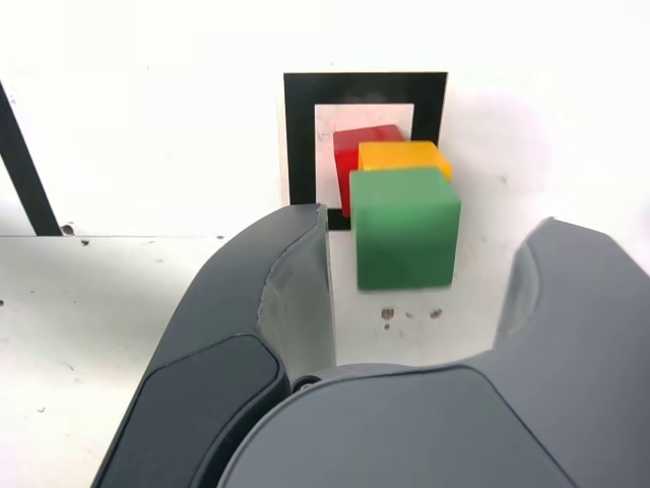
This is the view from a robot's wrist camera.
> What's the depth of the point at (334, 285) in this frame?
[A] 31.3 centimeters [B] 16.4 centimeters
[A]
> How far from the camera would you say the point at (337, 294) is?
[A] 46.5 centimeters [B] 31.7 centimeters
[B]
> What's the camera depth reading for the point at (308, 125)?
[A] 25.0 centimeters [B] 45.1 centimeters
[A]
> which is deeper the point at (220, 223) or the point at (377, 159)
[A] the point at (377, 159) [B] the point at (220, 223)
[B]
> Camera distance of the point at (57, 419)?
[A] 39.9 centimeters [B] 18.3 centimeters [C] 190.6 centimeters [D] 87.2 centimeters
[A]
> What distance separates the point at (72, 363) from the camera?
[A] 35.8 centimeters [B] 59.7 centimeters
[A]
